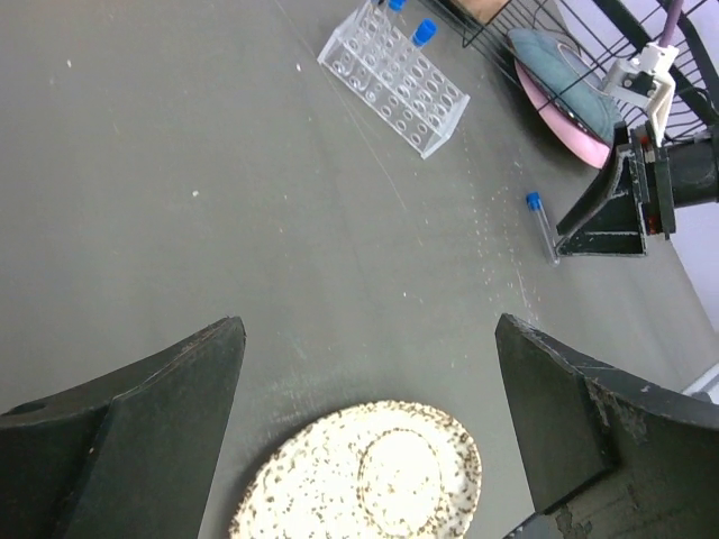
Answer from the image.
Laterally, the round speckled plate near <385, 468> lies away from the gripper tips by 1.2 centimeters to the right.
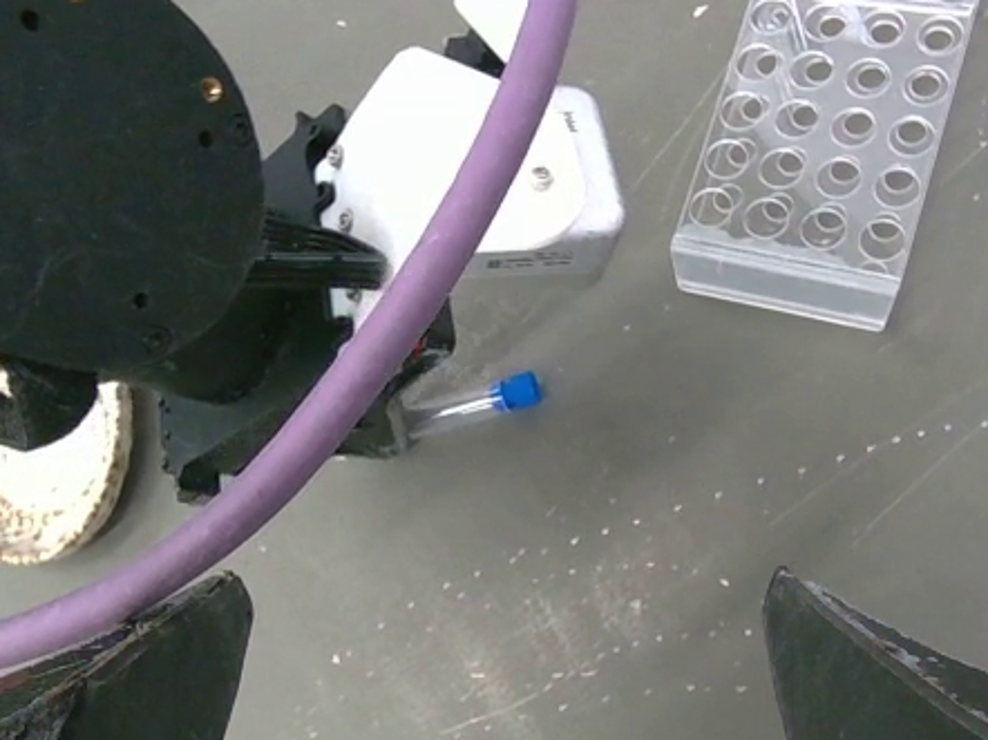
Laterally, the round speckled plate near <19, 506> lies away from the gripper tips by 21.8 centimeters to the left.
